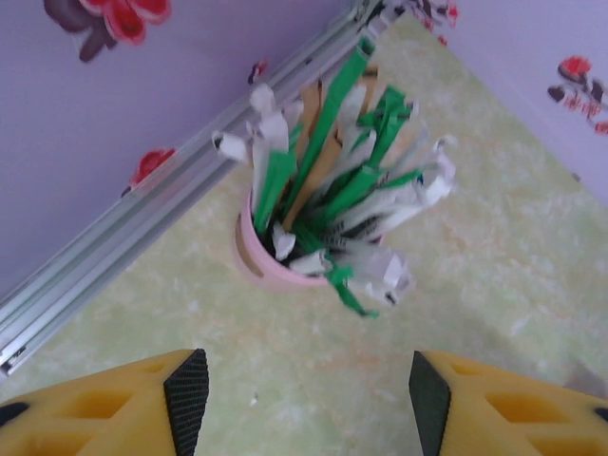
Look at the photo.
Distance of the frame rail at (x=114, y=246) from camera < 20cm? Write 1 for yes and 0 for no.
0
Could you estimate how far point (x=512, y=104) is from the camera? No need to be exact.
I'd estimate 54cm.
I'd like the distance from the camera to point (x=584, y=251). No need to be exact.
Approximately 53cm.
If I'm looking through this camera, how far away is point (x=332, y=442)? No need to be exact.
It's roughly 39cm from the lens.
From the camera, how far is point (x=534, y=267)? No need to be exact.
50cm or so.
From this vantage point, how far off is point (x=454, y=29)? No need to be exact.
52cm or so.
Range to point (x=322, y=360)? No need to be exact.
40cm or so.
